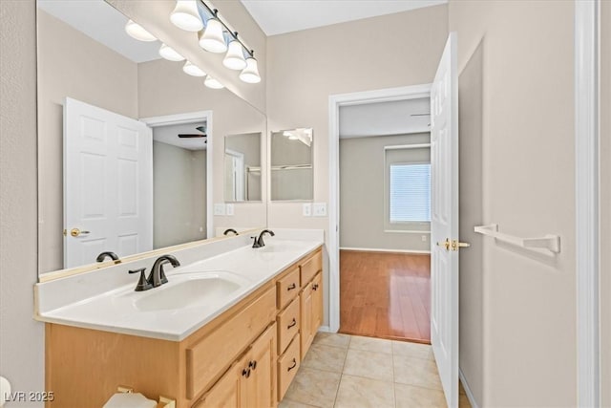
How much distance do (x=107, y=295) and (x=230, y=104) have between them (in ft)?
4.79

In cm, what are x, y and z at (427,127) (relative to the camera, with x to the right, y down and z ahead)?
(227, -142, 500)

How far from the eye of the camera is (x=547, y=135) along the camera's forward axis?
854 mm

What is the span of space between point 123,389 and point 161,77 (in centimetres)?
135

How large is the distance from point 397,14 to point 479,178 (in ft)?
5.25

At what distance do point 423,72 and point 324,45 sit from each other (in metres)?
0.88

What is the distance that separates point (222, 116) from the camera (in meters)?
1.90

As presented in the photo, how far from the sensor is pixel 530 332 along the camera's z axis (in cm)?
96

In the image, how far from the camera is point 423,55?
215cm

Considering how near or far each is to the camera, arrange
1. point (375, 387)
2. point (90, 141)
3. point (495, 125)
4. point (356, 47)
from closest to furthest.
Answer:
1. point (90, 141)
2. point (495, 125)
3. point (375, 387)
4. point (356, 47)

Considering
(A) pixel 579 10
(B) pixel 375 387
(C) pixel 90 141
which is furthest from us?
(B) pixel 375 387

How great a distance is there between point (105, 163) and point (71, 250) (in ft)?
1.18

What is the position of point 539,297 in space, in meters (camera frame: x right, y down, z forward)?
(0.79, 0.31, 0.90)

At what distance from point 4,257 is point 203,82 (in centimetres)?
133

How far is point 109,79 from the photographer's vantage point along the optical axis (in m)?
1.12

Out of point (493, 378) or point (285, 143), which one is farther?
point (285, 143)

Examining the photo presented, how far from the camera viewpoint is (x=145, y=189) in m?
1.29

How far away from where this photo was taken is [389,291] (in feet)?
11.2

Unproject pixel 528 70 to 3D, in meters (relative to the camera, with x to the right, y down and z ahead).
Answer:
(0.81, -0.48, 0.97)

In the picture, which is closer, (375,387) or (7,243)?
(7,243)

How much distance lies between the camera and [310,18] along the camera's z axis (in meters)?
2.27

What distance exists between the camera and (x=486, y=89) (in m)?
1.34

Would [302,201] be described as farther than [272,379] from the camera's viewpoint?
Yes
